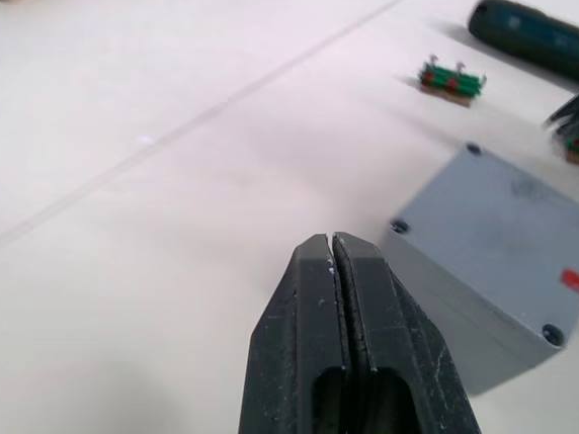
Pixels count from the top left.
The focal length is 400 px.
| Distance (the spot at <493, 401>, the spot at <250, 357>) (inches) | 6.0 |
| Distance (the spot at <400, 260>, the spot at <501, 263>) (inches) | 1.5 |
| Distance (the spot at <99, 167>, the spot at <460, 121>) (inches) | 10.0 |
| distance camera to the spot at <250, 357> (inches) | 2.4 |
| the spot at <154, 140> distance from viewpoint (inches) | 10.0 |
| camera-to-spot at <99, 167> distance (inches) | 9.2 |
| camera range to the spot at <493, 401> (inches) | 6.7 |
